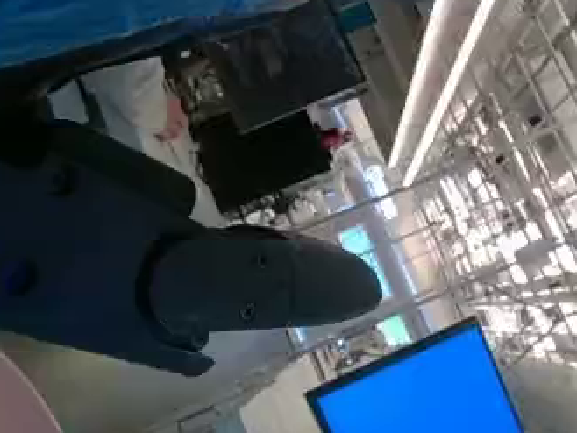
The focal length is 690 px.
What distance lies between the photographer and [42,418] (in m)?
0.37

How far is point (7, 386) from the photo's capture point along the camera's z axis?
352 millimetres

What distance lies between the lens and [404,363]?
3.924 feet

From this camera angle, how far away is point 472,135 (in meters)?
5.83
